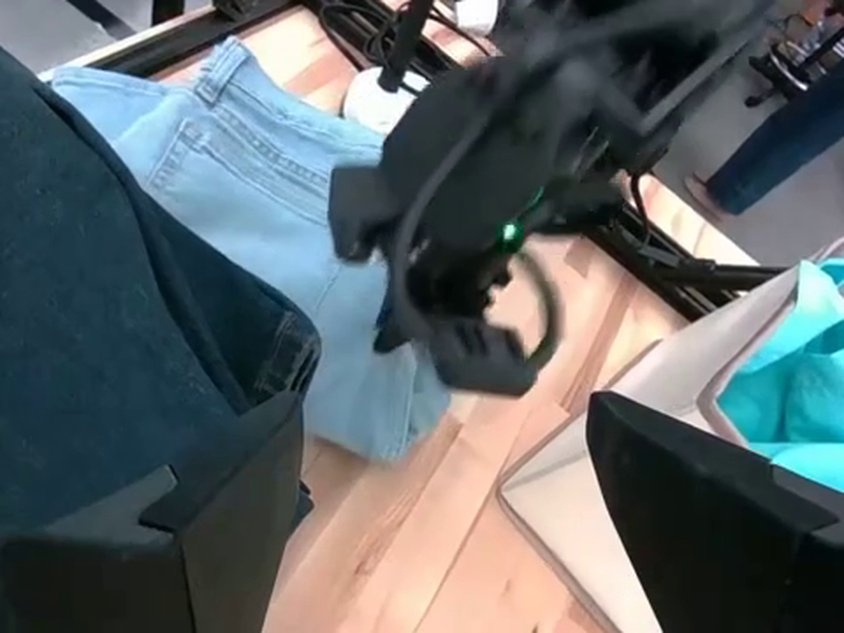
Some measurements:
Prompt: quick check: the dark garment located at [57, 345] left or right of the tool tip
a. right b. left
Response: b

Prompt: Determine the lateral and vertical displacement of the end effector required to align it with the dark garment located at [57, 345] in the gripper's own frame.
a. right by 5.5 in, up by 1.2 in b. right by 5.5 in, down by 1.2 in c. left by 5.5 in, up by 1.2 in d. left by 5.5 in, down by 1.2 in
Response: d

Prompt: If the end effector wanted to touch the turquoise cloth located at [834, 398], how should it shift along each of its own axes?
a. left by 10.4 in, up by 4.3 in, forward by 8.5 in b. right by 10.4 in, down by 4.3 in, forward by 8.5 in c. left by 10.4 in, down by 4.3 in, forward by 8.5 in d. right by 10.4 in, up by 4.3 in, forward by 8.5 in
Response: b

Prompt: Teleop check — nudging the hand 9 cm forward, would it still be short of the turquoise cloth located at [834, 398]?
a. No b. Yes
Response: b

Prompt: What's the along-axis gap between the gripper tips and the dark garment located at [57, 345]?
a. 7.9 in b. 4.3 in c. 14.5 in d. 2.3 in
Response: b

